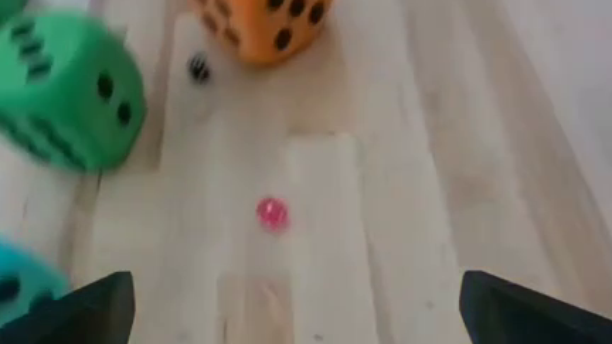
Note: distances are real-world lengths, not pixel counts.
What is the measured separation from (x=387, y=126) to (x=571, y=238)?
12.1cm

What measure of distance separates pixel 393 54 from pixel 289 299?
18.9cm

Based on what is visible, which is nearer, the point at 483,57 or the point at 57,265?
the point at 57,265

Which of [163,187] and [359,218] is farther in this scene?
[163,187]

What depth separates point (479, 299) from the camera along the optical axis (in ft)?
0.334

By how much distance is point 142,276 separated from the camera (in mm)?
269

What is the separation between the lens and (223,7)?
0.307 meters

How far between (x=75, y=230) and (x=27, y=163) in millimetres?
81

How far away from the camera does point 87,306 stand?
0.079m

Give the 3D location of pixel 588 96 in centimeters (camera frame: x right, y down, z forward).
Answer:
(17.0, -4.5, 29.9)

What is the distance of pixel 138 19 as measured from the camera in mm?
398

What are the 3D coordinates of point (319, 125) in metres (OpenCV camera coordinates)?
(0.008, -0.031, 0.313)

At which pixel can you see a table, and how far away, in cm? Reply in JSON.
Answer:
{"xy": [184, 261], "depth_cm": 27.1}

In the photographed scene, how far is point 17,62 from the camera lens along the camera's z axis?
264 mm

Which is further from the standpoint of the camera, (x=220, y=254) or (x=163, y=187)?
(x=163, y=187)

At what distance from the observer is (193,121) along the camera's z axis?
0.329 meters

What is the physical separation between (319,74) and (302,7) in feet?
0.151

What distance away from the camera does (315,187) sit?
0.945 feet
